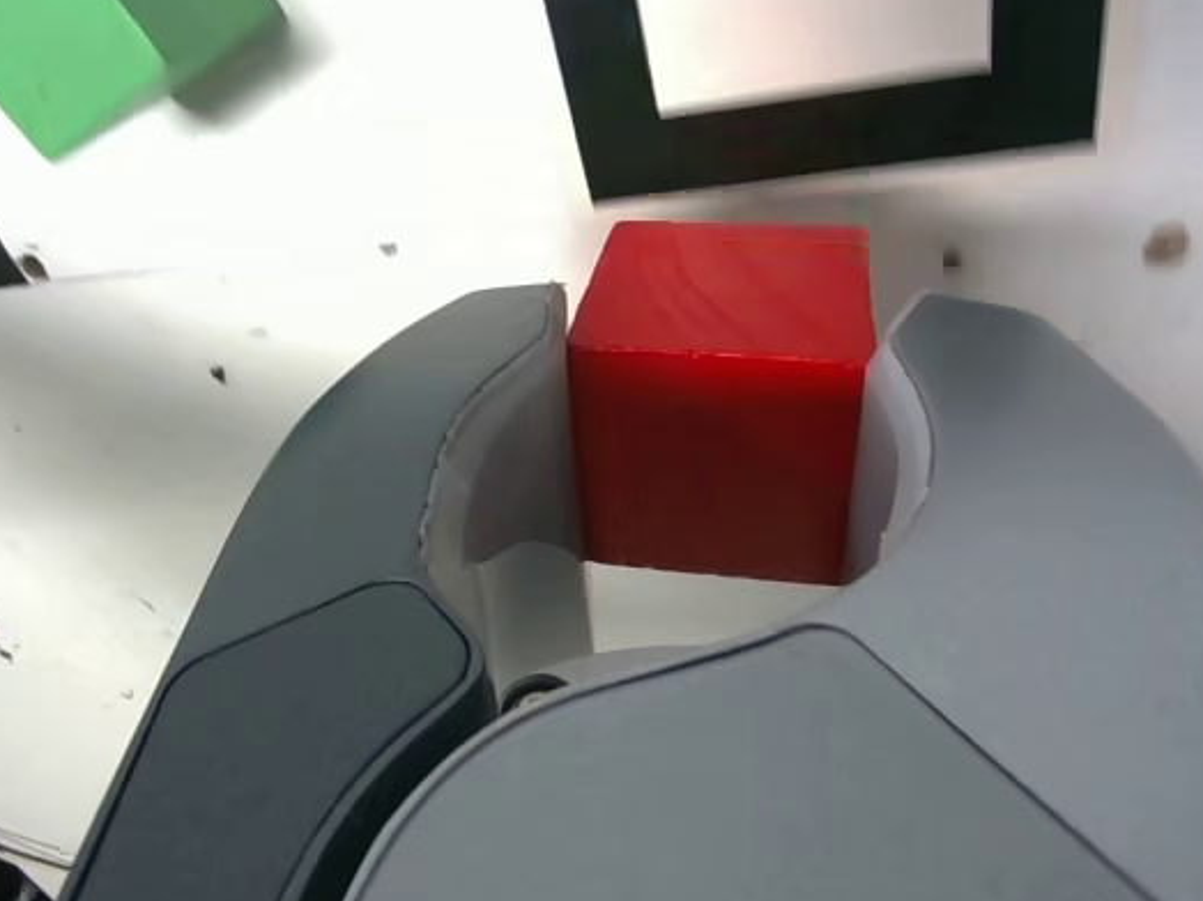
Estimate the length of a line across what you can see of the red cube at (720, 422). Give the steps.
Real size: about 5.0 cm
Edge pixels: (717, 573), (726, 224)
Size in pixels = sqrt((726 - 717)^2 + (573 - 224)^2) = 349 px
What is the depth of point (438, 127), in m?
0.195
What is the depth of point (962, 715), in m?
0.056
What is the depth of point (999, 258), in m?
0.181
